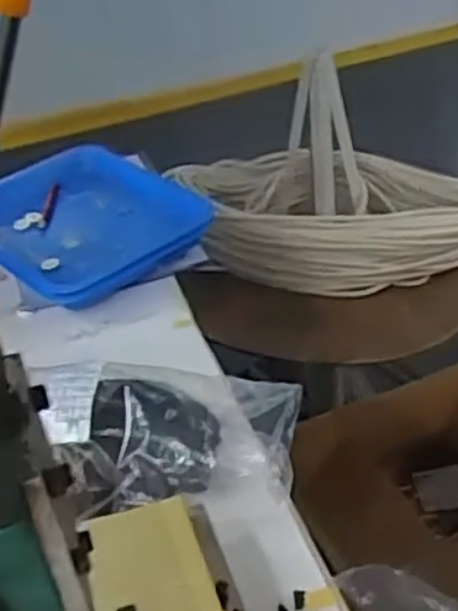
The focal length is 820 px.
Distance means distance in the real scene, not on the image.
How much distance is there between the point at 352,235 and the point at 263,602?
97.9 cm

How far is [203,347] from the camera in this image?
2.881 ft

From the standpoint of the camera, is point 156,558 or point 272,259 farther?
point 272,259

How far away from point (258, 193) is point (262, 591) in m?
1.225

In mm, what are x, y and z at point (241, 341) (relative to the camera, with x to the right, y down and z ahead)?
(22, 63, 1422)

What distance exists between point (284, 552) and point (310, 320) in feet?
2.830

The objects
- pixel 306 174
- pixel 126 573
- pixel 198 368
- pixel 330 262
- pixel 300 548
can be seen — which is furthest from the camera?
pixel 306 174

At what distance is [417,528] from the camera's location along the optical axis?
1.449m

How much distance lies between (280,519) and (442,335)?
85.9 cm

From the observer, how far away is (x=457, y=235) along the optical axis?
1.461 meters

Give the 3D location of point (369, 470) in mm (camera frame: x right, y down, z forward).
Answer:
(259, 303, 1481)

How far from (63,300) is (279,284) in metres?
0.683

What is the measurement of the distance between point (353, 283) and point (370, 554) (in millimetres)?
491

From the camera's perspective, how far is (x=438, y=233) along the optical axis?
4.771 ft

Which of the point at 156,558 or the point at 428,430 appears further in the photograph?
the point at 428,430

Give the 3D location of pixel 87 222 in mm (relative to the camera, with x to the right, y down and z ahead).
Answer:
(-179, -102, 1058)

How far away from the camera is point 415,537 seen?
1.447 metres

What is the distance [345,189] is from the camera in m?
1.627

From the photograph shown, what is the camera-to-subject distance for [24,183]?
3.746 ft

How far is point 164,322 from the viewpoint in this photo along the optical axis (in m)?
0.888

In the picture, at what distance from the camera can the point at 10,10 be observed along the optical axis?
0.343 m

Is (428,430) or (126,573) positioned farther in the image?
(428,430)

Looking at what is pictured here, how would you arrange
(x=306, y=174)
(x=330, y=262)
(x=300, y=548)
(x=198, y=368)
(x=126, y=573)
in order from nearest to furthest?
(x=126, y=573), (x=300, y=548), (x=198, y=368), (x=330, y=262), (x=306, y=174)
